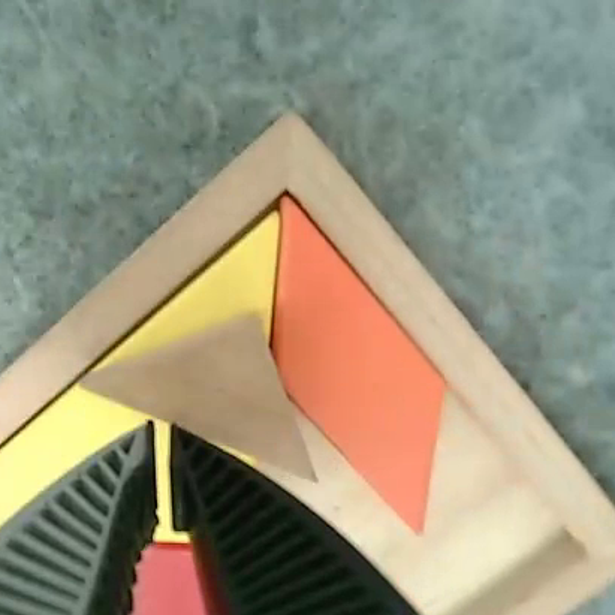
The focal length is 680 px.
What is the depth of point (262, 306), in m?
0.122
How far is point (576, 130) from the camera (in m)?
0.122
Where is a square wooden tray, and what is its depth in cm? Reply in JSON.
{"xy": [98, 320], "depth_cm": 12.3}
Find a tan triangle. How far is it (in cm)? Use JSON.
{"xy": [216, 389], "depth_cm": 12.6}
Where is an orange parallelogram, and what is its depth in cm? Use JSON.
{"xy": [356, 376], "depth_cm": 12.7}
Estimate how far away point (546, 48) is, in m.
0.117
